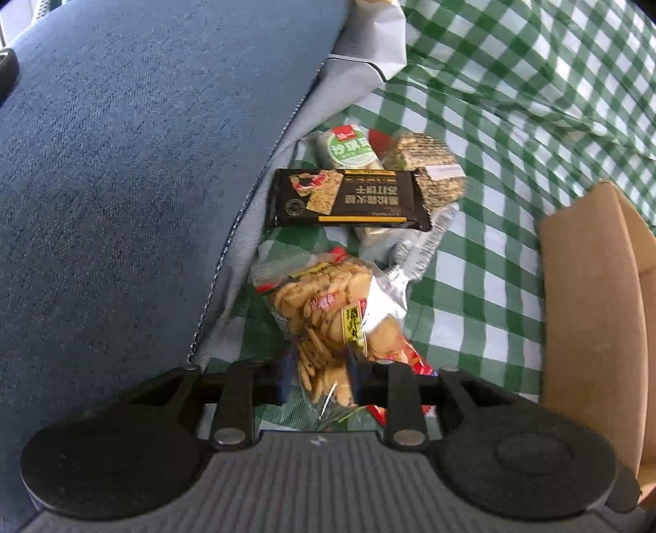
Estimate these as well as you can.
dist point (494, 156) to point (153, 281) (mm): 421
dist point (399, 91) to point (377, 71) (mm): 74
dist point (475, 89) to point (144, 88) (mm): 467
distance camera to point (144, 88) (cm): 7.6
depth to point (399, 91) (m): 0.330
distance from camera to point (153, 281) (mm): 89
